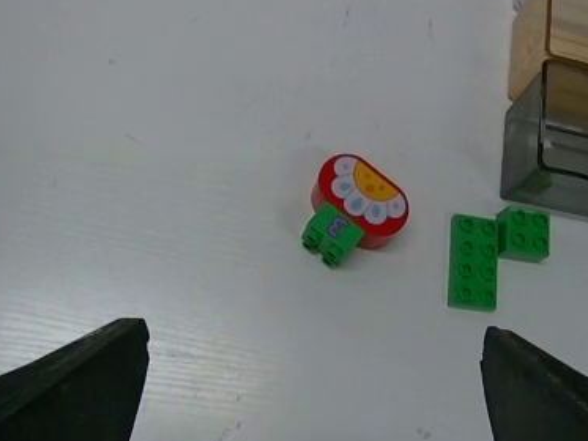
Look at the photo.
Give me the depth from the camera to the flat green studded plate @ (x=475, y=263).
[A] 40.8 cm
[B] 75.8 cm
A

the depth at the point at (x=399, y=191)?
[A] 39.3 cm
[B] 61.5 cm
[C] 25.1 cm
A

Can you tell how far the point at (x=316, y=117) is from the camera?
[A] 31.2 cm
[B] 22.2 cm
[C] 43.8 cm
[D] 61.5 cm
C

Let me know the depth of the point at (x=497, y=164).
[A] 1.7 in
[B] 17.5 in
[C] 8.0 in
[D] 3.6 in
B

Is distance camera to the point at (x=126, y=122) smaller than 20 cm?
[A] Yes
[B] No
B

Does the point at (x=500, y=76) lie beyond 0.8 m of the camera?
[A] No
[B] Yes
A

